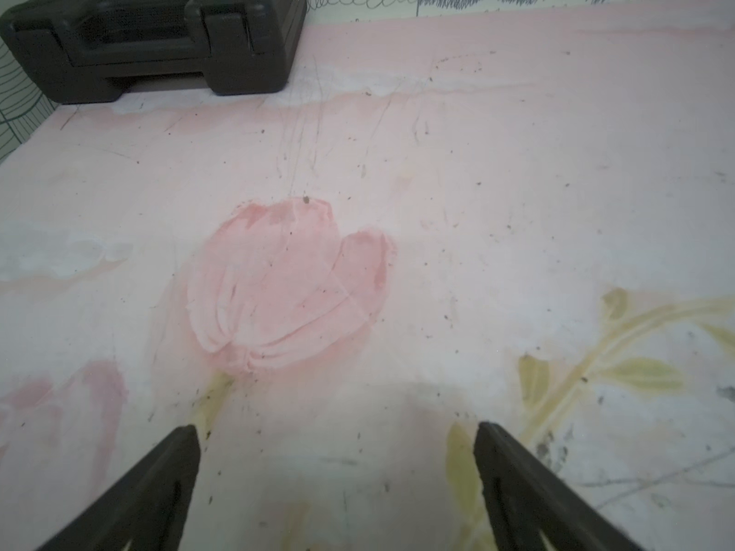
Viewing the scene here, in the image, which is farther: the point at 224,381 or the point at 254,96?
the point at 254,96

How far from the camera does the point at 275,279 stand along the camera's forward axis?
160 millimetres

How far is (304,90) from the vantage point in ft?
0.884

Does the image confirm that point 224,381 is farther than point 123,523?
Yes

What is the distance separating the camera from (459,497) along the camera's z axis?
11.2 cm

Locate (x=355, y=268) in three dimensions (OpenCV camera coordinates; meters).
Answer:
(-0.007, -0.004, 0.164)

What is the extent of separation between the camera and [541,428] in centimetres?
12.4

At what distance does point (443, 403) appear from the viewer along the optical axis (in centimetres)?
12.8

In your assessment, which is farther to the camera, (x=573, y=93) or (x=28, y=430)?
(x=573, y=93)

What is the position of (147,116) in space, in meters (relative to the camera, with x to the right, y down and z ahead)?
(-0.195, -0.132, 0.252)

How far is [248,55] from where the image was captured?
0.781 ft

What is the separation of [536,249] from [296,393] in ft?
0.453

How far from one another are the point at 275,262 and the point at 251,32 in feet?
0.606

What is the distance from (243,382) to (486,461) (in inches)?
3.77

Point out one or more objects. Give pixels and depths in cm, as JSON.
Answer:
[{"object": "closed black hard-shell case", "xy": [148, 42], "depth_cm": 23.1}]

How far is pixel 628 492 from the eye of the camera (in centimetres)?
11.4

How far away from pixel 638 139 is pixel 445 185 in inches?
5.31

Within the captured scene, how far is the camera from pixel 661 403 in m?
0.130
